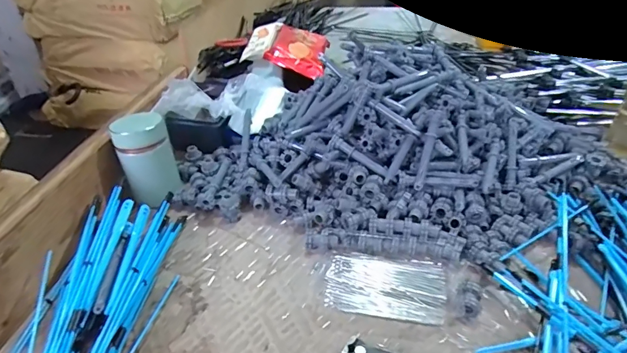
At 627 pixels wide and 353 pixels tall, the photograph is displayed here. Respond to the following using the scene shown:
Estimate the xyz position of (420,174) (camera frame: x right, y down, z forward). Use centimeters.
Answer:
(12.6, -0.2, 48.6)

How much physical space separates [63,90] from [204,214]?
6.066 feet

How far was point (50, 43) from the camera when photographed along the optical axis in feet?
6.208

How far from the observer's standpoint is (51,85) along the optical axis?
2.061m

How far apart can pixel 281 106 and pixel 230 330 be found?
35.0cm

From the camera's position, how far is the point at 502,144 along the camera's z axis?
1.725 ft

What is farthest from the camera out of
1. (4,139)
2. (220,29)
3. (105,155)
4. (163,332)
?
(4,139)

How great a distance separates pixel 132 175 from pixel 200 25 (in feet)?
1.113

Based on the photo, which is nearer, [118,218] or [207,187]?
[118,218]

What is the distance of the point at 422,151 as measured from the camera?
0.491 m

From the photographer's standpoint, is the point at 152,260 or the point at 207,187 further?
the point at 207,187

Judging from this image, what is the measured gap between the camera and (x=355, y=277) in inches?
17.67

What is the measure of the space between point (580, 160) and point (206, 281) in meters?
0.493

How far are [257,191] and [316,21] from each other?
0.719 m

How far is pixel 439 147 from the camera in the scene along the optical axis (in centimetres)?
48.5

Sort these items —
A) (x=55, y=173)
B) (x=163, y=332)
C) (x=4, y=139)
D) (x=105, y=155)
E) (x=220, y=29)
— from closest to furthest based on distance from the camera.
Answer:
(x=163, y=332) → (x=55, y=173) → (x=105, y=155) → (x=220, y=29) → (x=4, y=139)

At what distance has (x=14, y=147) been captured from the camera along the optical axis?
2.340 m

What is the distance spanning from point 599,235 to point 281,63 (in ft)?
1.776

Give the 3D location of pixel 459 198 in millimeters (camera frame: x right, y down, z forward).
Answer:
(171, 26, 483)

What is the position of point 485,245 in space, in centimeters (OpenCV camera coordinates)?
(18.7, 7.5, 44.7)

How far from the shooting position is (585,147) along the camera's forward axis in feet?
1.880

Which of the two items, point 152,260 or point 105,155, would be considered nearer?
point 152,260

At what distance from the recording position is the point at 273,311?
42.0 centimetres
